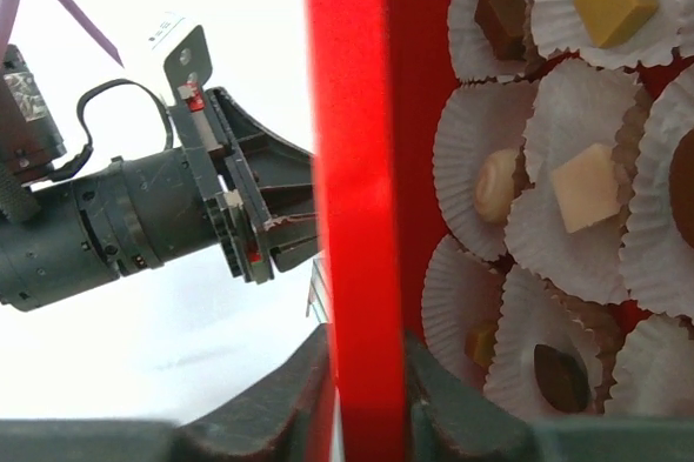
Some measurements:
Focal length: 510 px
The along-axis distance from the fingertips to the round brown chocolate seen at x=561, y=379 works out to 0.03 m.
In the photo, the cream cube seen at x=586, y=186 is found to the right of the gripper.
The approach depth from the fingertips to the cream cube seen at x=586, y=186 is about 0.08 m.
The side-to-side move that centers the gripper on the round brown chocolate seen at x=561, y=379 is 0.09 m to the right.
